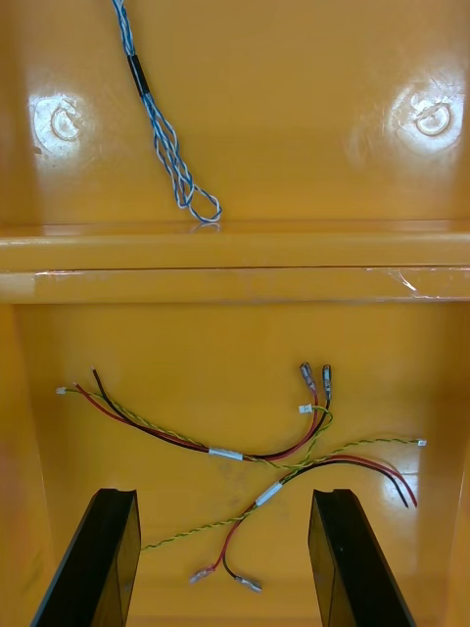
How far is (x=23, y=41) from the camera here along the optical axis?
0.209 metres

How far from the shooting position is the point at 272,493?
0.888ft

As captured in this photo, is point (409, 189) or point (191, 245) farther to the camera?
point (409, 189)

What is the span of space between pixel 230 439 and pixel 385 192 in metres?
0.184

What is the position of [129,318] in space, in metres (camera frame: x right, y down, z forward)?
(-0.061, 0.004, 0.244)

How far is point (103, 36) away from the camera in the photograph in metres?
0.207

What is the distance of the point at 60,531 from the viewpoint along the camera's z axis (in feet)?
0.936

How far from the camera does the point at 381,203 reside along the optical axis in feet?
0.742

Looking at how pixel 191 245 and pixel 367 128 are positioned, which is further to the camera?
pixel 367 128

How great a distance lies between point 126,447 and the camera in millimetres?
266

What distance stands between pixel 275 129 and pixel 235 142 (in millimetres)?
24

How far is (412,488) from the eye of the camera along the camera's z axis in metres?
0.270

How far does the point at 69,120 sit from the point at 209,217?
9.6cm

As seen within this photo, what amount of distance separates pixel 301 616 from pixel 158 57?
40.1 cm

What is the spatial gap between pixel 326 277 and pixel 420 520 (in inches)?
8.52

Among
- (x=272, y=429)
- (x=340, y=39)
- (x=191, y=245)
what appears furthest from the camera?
(x=272, y=429)

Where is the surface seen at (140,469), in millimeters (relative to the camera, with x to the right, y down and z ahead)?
(-61, 110, 270)

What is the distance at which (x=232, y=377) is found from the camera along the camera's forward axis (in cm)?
25.2

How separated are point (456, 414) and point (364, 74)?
218 mm

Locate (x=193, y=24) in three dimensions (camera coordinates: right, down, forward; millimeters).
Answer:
(-18, -155, 205)

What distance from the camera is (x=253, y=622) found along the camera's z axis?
30.2 centimetres

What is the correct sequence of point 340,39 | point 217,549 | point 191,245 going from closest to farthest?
point 191,245, point 340,39, point 217,549
